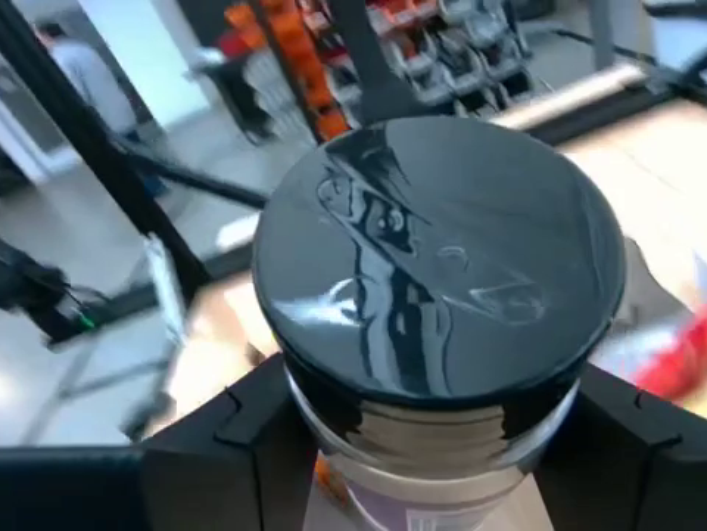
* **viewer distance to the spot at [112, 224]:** 4126 mm.
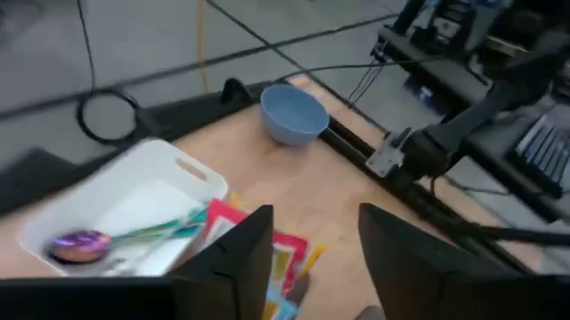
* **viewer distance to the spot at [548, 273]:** 615 mm.
